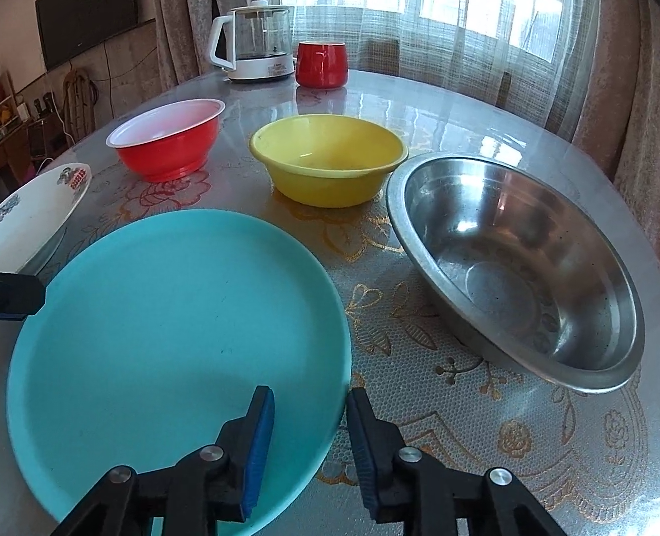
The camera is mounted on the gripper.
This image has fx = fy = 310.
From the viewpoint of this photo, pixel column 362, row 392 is 107 mm away.
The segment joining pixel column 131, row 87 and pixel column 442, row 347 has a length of 1725 mm.
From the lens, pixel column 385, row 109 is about 411 mm away.
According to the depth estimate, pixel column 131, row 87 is 1116 mm from the camera.
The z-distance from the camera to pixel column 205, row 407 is 119 mm.
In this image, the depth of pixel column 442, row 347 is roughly 153 mm.
